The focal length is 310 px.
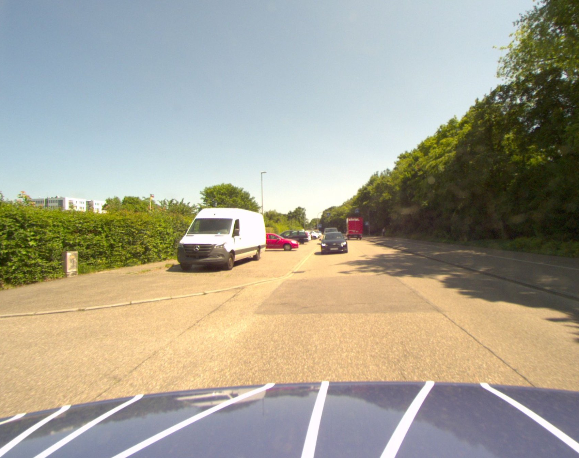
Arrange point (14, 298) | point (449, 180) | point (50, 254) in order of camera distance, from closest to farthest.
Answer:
point (14, 298)
point (50, 254)
point (449, 180)

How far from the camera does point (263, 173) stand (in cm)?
3615

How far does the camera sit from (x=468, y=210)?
69.4 feet

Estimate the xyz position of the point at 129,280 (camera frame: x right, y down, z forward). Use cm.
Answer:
(-507, 165, 1078)

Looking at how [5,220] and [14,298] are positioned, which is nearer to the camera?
[14,298]

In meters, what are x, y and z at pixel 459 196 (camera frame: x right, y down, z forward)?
(14.31, -2.68, 24.29)

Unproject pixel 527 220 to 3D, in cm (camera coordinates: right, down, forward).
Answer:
(1269, -43, 1507)

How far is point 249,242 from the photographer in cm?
1519

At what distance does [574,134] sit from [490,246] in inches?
223

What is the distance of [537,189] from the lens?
14.2 meters

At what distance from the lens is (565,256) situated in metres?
9.34

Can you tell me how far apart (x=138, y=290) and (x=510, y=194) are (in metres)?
17.9

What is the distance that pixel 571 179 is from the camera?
10884mm

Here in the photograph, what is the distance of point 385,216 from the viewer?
196 feet

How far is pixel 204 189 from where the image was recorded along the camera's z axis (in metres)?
53.2

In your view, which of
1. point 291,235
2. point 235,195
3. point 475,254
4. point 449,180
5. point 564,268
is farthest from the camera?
point 235,195

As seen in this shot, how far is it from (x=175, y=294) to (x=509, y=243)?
15298mm

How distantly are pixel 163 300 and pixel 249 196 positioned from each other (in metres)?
45.6

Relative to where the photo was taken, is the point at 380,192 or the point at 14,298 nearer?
the point at 14,298

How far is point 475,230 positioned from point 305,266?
14141 mm

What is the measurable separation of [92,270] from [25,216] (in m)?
2.88

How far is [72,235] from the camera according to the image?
11.8 meters

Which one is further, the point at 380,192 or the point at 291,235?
the point at 380,192
